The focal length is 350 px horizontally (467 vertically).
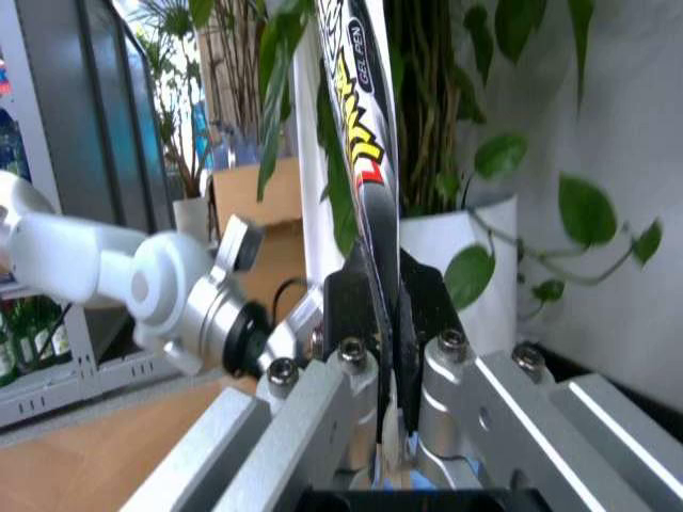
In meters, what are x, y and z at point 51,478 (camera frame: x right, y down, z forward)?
(-0.668, 0.384, 0.788)

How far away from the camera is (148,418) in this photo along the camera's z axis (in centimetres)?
97.5

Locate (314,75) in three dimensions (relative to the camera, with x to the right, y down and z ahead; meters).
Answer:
(-0.045, -0.246, 0.615)

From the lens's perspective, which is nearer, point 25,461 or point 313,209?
point 313,209

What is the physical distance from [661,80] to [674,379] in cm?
45.0

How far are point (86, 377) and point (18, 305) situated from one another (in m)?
0.262

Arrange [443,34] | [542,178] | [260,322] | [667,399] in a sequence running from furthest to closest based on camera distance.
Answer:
[542,178] > [667,399] > [443,34] > [260,322]

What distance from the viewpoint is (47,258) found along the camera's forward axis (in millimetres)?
409

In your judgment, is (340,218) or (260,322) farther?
(340,218)

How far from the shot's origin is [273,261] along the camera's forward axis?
111.2 cm

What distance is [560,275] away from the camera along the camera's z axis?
2.889 ft

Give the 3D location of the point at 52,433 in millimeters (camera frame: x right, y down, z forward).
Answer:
(-785, 360, 930)

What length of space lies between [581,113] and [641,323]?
1.228ft

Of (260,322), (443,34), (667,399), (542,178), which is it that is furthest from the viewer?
(542,178)

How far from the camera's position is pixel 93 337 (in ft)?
3.478

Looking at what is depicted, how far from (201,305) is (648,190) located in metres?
0.862

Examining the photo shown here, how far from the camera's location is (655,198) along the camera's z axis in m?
0.690

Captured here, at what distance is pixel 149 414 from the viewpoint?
995 millimetres

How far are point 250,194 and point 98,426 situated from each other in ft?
2.118

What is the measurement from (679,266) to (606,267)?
130 millimetres

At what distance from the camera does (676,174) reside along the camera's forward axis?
2.143 feet

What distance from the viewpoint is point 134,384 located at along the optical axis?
110.0cm

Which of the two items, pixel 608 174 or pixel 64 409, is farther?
pixel 64 409
